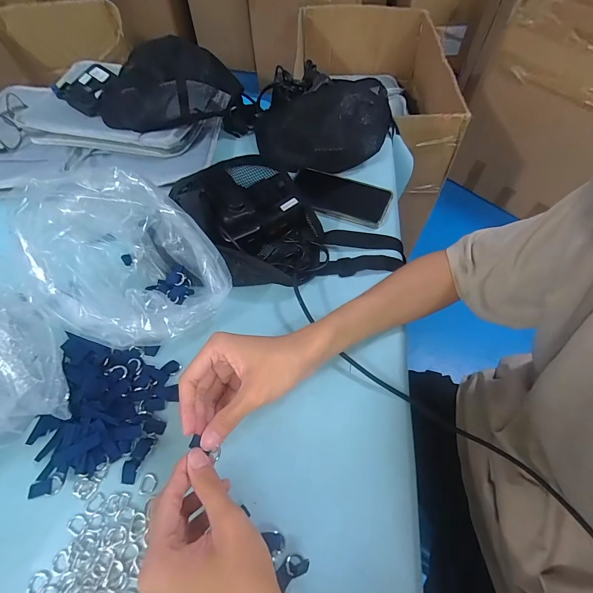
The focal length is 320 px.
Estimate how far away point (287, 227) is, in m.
0.381
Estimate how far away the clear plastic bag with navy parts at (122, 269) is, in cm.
39.3
